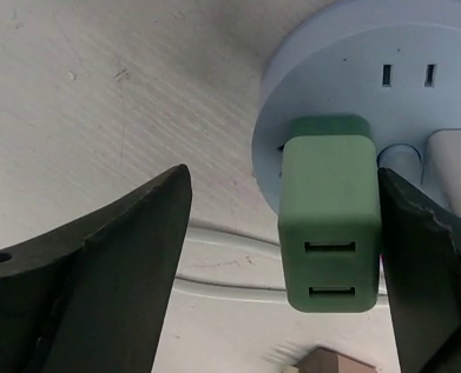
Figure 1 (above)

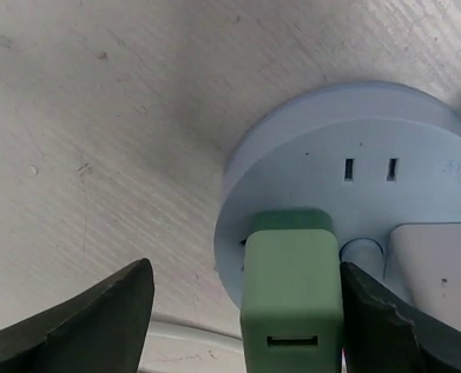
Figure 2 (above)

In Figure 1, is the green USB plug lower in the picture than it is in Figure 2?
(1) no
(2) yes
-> 1
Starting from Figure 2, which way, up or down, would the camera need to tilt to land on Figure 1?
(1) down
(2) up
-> 1
